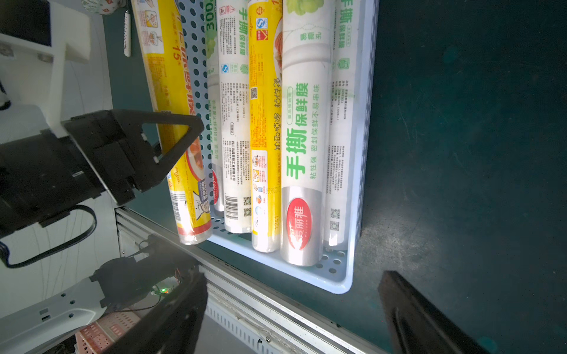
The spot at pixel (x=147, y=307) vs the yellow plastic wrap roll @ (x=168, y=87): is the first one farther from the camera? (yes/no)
yes
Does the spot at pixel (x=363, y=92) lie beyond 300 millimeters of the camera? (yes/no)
no
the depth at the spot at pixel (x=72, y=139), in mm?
144 millimeters
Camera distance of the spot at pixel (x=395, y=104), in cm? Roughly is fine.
22 centimeters
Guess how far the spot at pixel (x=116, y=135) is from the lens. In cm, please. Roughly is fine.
16 centimeters
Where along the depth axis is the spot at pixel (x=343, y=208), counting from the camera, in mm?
218 millimeters
